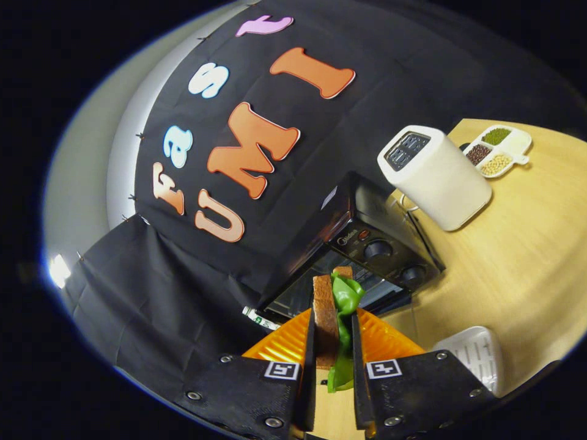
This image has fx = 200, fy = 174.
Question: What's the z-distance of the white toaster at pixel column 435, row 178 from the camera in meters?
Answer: 0.213 m

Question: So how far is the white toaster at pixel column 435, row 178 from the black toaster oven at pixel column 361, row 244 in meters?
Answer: 0.149 m

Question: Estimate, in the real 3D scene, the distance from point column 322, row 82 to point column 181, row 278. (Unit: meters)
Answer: 1.306 m

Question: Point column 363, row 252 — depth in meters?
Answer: 0.208 m

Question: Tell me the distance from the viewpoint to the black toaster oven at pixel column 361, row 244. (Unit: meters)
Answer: 0.203 m

